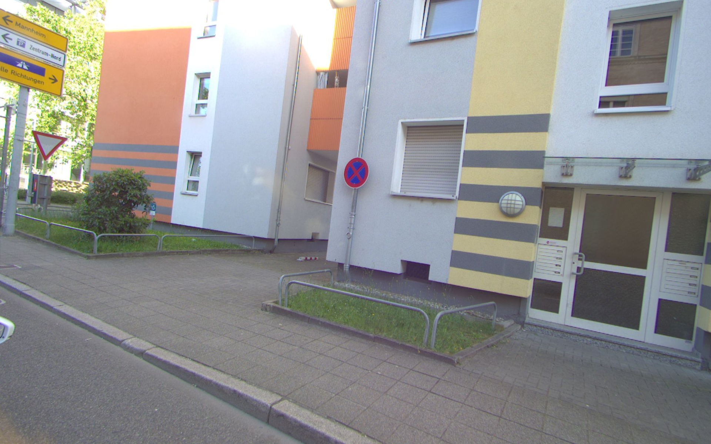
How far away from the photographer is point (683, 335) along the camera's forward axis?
5098 mm

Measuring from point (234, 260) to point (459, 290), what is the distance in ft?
19.8

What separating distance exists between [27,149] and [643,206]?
40.4 metres

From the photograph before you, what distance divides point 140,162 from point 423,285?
1317 cm

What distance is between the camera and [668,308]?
5153 millimetres

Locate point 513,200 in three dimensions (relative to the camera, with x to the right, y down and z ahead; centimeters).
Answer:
(246, -48, 575)

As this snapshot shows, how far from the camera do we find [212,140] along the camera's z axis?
42.7 ft

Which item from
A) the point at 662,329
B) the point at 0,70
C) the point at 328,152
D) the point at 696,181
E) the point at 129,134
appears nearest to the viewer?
the point at 696,181

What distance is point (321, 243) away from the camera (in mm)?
15270

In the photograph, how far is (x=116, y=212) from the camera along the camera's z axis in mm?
9240

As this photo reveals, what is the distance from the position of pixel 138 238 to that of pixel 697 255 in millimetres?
11265

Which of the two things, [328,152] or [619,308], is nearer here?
[619,308]

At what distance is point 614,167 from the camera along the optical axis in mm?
5228

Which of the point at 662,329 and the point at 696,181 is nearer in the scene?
the point at 696,181

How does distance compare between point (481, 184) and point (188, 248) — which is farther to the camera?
point (188, 248)

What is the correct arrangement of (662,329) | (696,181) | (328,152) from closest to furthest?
(696,181), (662,329), (328,152)

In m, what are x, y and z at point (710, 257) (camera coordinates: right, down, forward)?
(4.77, 0.33, 4.93)

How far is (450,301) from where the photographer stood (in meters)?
6.30

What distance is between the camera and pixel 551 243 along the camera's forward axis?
19.5 feet

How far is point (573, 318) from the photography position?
576cm

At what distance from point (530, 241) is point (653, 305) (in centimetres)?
185

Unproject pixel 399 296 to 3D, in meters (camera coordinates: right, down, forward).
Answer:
(0.78, 1.15, 6.81)

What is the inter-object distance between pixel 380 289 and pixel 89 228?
7613 millimetres
